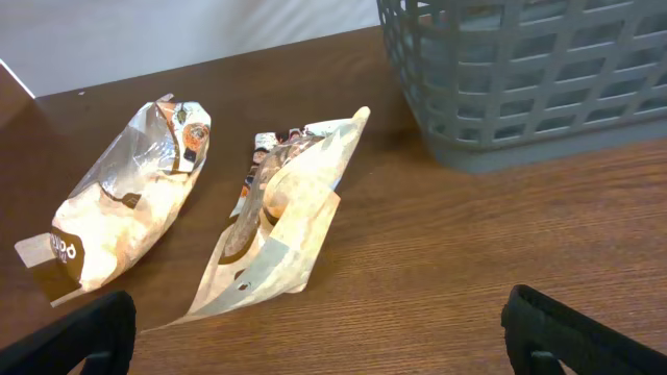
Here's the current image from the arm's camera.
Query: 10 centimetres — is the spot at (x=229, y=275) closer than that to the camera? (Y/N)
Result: N
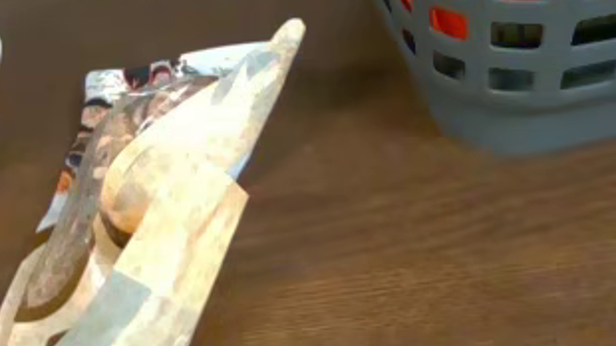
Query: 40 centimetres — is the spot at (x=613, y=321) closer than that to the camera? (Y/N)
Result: Y
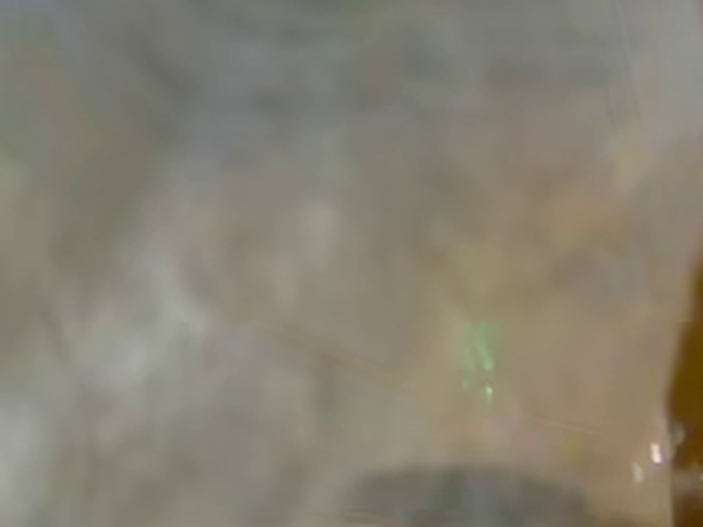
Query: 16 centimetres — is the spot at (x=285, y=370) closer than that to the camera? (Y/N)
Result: Y
